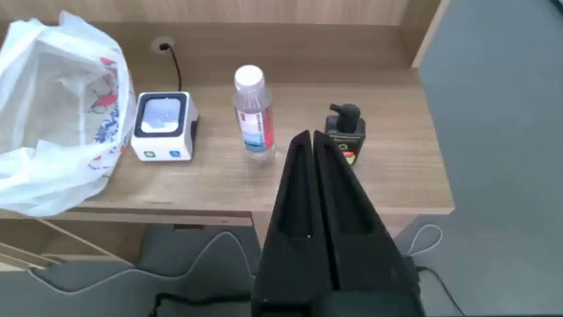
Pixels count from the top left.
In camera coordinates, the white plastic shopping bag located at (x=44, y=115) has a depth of 62.4 centimeters.
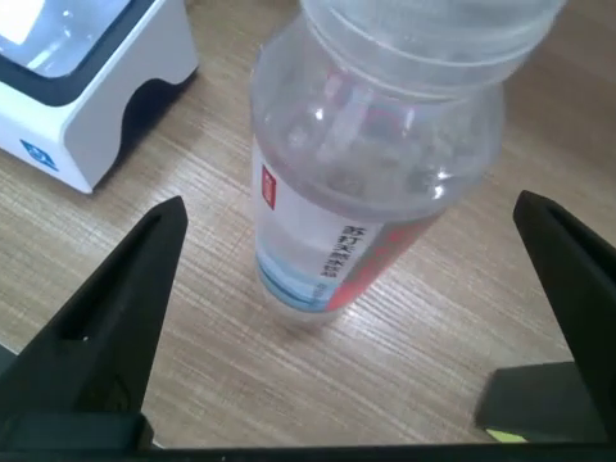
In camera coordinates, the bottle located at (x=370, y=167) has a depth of 7.9 centimeters.
